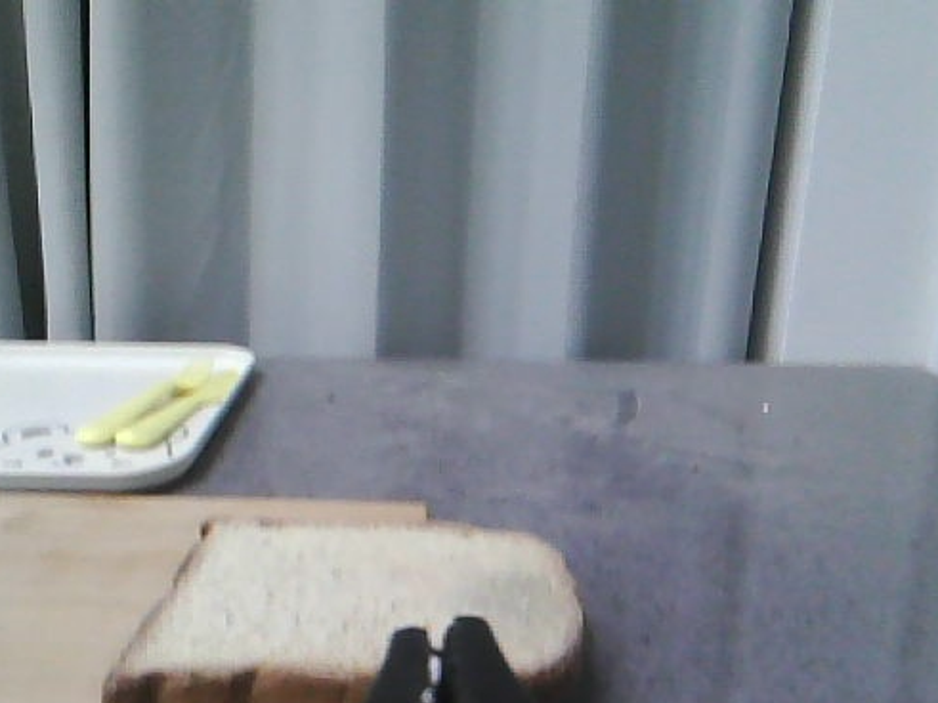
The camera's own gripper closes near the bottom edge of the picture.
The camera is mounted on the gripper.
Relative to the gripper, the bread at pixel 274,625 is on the left.
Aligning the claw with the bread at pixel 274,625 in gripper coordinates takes 0.053m to the left and 0.087m down.
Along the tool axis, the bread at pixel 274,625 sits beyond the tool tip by 0.155m.
